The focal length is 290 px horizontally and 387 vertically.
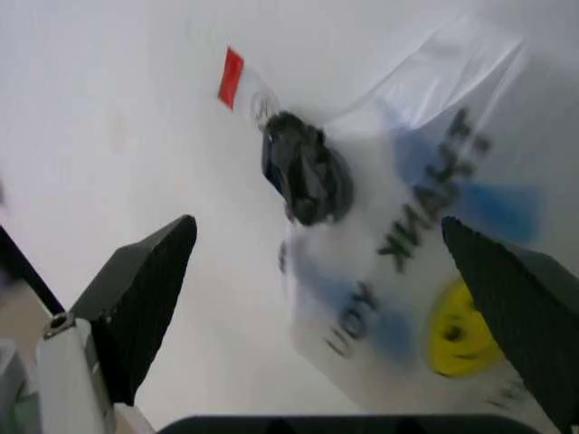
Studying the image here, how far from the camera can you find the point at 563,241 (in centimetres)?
24.0

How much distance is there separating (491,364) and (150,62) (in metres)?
0.50

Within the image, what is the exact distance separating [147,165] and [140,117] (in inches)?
2.30

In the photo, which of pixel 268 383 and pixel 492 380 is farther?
pixel 268 383

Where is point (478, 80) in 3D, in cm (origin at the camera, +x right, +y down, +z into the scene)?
(16.1, -8.7, 24.5)

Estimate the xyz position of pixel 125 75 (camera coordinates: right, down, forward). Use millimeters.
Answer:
(-245, -162, 441)

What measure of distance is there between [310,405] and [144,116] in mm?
425

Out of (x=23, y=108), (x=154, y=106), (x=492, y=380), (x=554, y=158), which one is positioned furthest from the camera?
(x=23, y=108)

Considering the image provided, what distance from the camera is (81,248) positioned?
678mm

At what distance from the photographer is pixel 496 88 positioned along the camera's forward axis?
24.0cm

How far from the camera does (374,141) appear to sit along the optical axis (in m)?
0.29

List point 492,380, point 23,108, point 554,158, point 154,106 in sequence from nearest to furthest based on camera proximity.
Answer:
point 554,158 → point 492,380 → point 154,106 → point 23,108

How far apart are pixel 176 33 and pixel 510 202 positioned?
0.40 meters

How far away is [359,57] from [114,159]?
0.44m

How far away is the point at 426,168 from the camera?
276 mm

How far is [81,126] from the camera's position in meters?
0.53

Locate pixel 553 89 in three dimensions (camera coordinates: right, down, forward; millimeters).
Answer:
(205, -74, 223)

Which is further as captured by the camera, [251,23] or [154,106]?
[154,106]

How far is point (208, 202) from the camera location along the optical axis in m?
0.44

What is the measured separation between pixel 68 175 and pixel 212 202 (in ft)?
1.29

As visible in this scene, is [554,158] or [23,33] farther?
[23,33]

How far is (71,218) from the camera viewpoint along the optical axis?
66.1 cm

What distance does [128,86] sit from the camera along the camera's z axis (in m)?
0.45
